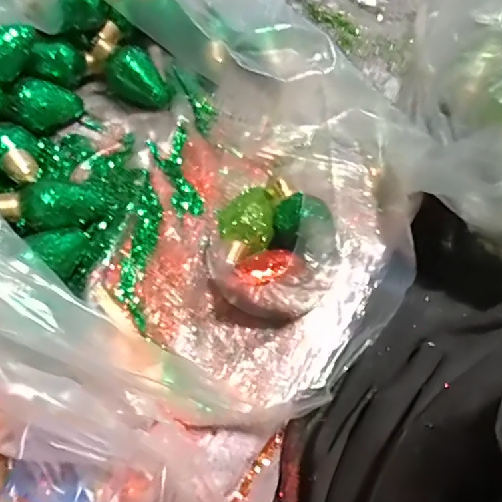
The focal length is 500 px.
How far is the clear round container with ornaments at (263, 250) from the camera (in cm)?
44.3
